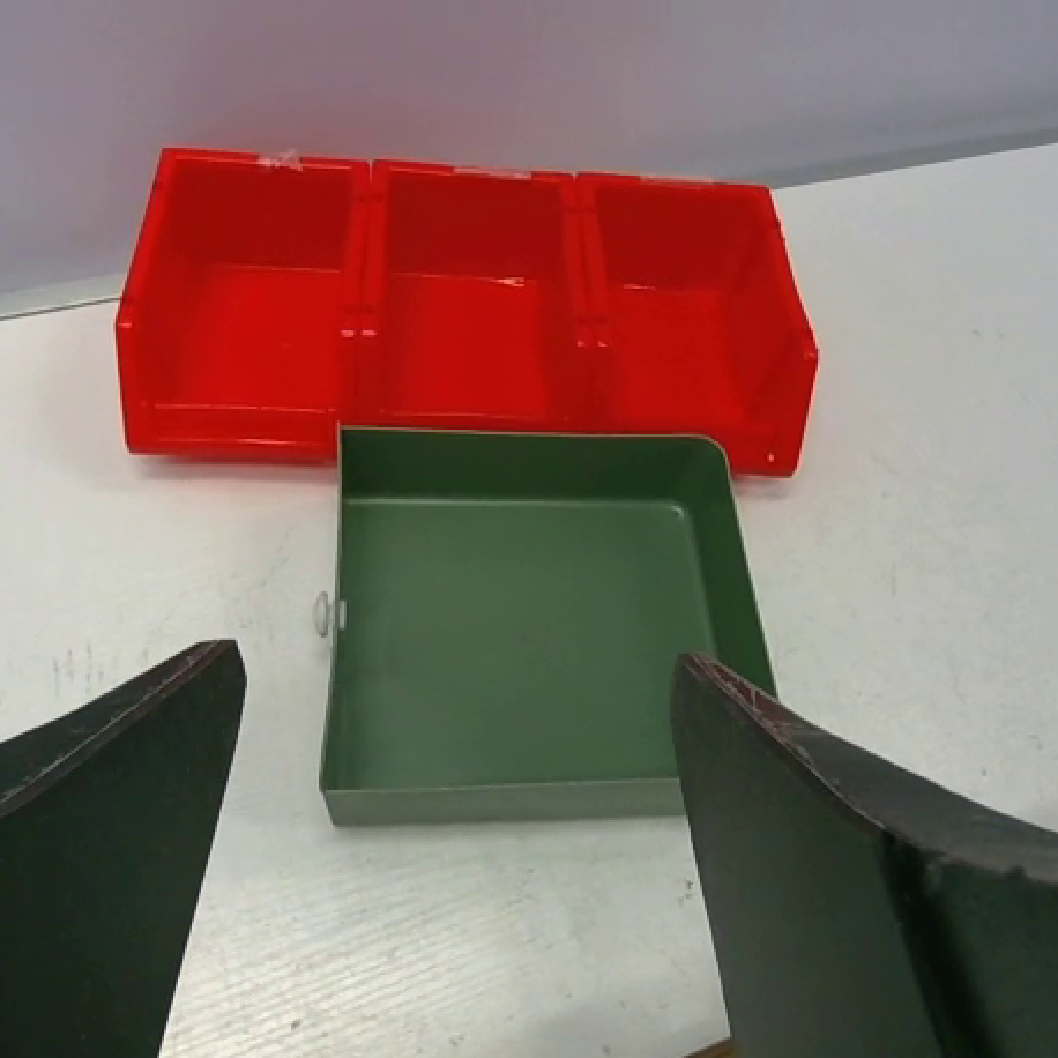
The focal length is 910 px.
need width of the tray at pixel (530, 578)
Give it in cm. Round it. Format: JSON
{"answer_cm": 21}
Tell me the distance from the camera to the tray at pixel (530, 578). Give it in cm. Round it. Format: JSON
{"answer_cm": 48}
